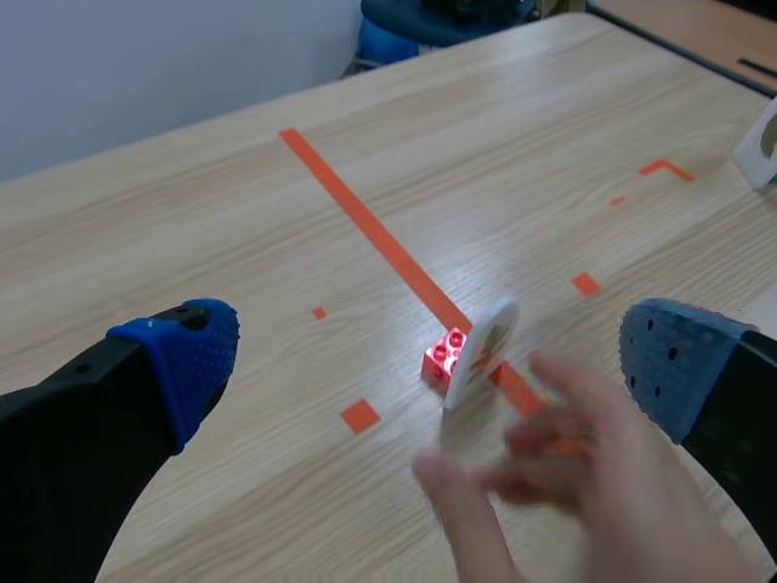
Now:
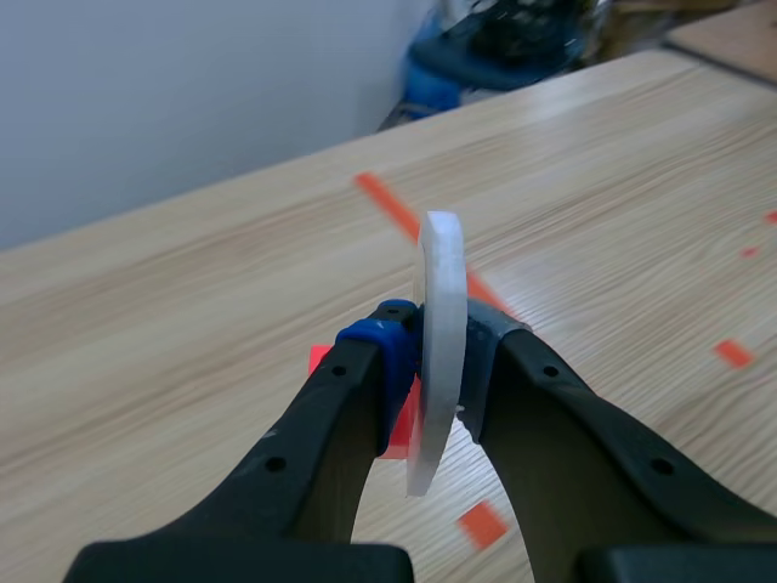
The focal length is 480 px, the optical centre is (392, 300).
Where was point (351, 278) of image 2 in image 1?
[270, 223]
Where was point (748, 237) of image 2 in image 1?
[619, 188]
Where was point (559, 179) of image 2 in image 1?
[465, 135]
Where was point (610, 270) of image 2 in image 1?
[496, 215]
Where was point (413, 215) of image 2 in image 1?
[332, 166]
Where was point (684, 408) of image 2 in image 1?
[537, 326]
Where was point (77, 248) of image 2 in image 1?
[16, 197]
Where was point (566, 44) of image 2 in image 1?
[519, 1]
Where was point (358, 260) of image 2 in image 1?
[277, 207]
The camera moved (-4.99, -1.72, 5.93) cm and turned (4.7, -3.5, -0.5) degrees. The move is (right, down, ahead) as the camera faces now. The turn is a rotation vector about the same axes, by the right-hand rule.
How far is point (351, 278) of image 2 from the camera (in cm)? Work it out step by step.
In image 1: (270, 223)
Lens distortion: small
With the camera's turn undone = (270, 223) rotated by (-4.7, 3.5, 0.5) degrees = (302, 263)
Parallax in x = 302 - 351 = -49 px
Pixels from centre = 302 - 392 = -90 px
Depth = (focal length · move right - pixels from centre · move ahead) / parallax = (480 · (-4.99) - (-90) · 5.93) / (-49) = (-2395.2 - (-533.7)) / (-49) = -1861.5 / (-49) = 38.0 cm
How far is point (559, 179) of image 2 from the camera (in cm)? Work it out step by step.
In image 1: (465, 135)
Lens distortion: small
With the camera's turn undone = (465, 135) rotated by (-4.7, 3.5, 0.5) degrees = (494, 177)
Parallax in x = 494 - 559 = -65 px
Pixels from centre = 494 - 392 = 102 px
Depth = (focal length · move right - pixels from centre · move ahead) / parallax = (480 · (-4.99) - 102 · 5.93) / (-65) = (-2395.2 - 604.86) / (-65) = -3000.06 / (-65) = 46.2 cm
